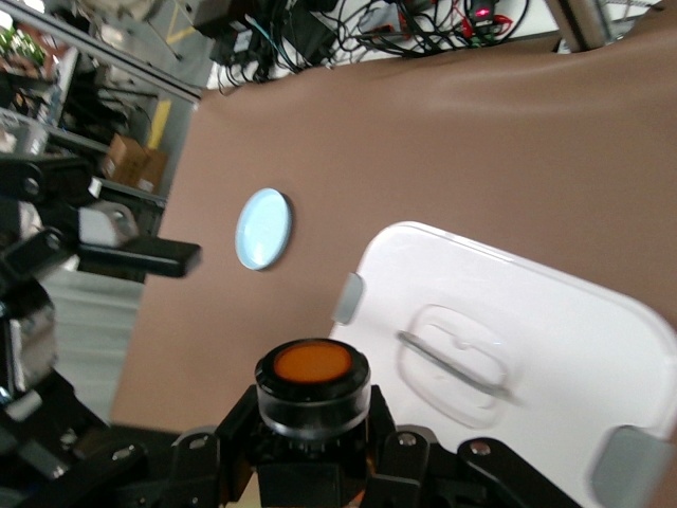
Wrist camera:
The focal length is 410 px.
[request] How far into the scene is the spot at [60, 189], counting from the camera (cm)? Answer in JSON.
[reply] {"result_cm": 24.3}
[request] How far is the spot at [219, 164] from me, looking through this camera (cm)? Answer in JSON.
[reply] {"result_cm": 116.6}
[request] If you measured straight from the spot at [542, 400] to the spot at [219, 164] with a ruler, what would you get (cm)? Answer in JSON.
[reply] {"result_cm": 104.3}
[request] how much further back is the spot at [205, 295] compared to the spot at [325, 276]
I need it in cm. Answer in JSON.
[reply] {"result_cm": 29.7}
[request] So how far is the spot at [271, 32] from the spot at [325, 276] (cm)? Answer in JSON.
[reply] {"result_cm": 68.8}
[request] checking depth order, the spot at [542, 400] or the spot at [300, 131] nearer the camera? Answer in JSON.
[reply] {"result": "spot at [542, 400]"}
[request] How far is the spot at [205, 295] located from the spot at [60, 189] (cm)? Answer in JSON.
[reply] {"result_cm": 86.2}
